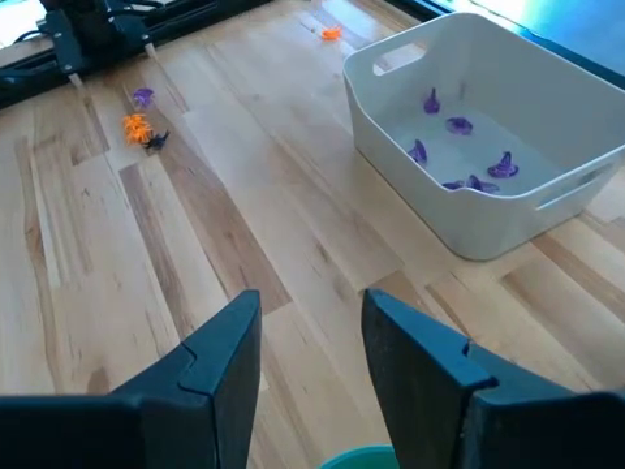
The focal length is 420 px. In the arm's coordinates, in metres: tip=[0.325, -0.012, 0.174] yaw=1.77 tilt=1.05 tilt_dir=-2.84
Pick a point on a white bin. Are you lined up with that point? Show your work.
White bin: at (551, 115)
Spot straight below the gripper: (352, 459)
Error right in the image ≈ 0.187 m
Error up in the image ≈ 0.233 m
Image right, in the arm's axes = (cos(yaw), sin(yaw)) = (cos(1.77), sin(1.77)) = (-0.198, 0.980)
Image up, in the arm's axes = (-sin(yaw), cos(yaw)) = (-0.980, -0.198)
Move = error right × image right + error up × image up = 0.187 × (-0.198, 0.980) + 0.233 × (-0.980, -0.198) = (-0.265, 0.137) m
New position = tip + move = (0.325, -0.012) + (-0.265, 0.137) = (0.060, 0.125) m
Length of the move = √((-0.265)² + 0.137²) = 0.298 m
Lined up (within 0.02 m)? 0.298 ≥ 0.02, so no
